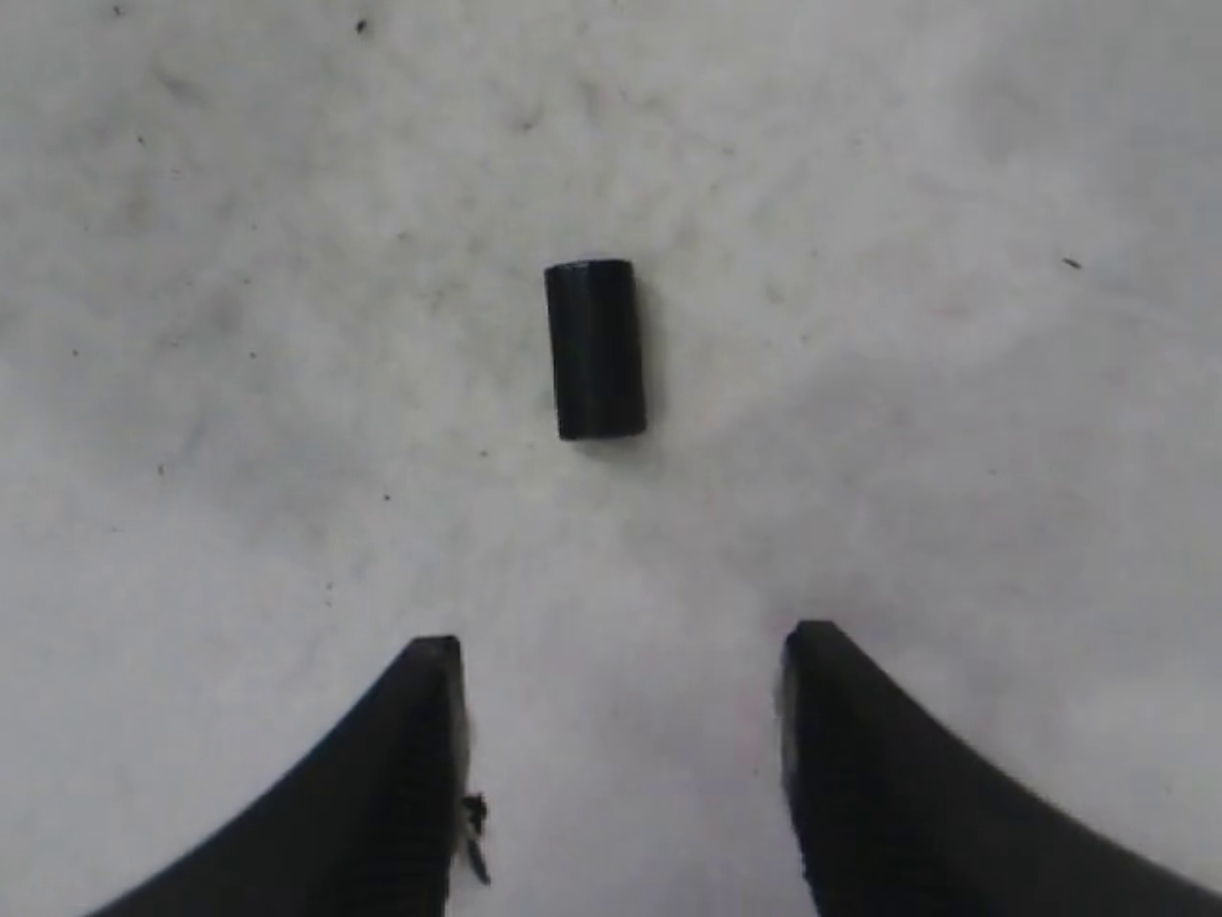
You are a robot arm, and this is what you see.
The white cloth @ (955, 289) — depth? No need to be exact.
19 cm from the camera.
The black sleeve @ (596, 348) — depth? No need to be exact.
19 cm from the camera.
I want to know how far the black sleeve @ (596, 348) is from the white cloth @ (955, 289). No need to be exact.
Approximately 7 cm.
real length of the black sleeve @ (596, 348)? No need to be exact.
About 4 cm.
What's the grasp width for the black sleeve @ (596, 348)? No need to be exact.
About 2 cm.
